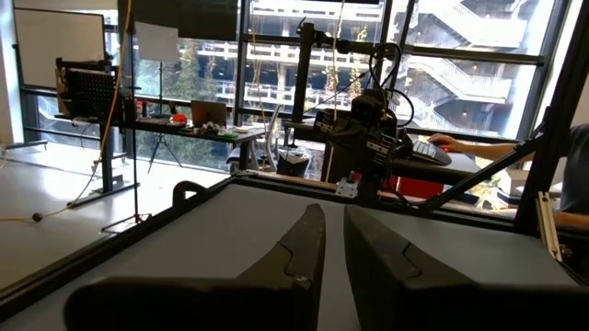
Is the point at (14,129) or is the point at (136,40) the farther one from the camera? The point at (14,129)
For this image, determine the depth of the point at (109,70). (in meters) 2.19 m
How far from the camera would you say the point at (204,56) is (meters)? 3.37 m
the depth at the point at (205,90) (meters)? 3.47 m
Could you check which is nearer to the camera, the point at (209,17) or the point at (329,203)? The point at (329,203)
